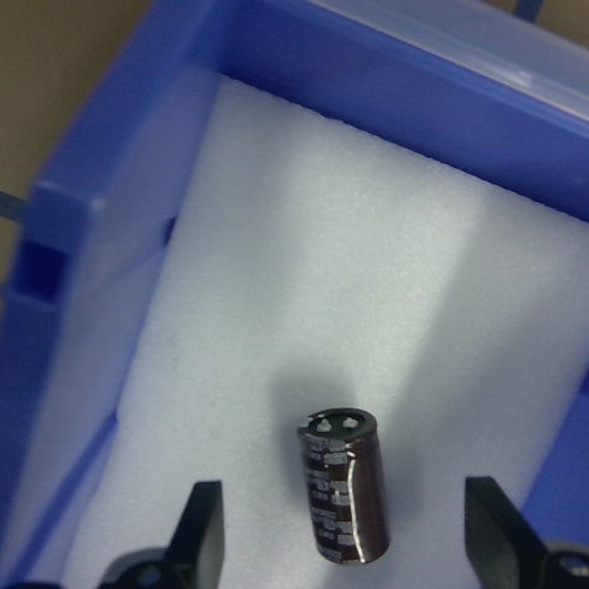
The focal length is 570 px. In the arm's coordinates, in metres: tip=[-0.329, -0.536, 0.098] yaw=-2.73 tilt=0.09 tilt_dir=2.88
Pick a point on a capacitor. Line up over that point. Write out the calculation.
Capacitor: pixel (339, 438)
Where the gripper would land: (316, 408)
Gap right in the image ≈ 0.007 m
Gap up in the image ≈ -0.005 m
Image right, in the arm's axes = (cos(yaw), sin(yaw)) = (cos(-2.73), sin(-2.73)) = (-0.916, -0.400)
Image up, in the arm's axes = (-sin(yaw), cos(yaw)) = (0.400, -0.916)
Move = gap right · image right + gap up · image up = 0.007 · (-0.916, -0.400) + (-0.005) · (0.400, -0.916) = (-0.008, 0.002) m
New position = tip + move = (-0.329, -0.536) + (-0.008, 0.002) = (-0.337, -0.534) m
Distance to move = √((-0.008)² + 0.002²) = 0.008 m
Already lined up (within 0.02 m)? 0.008 < 0.02, so yes
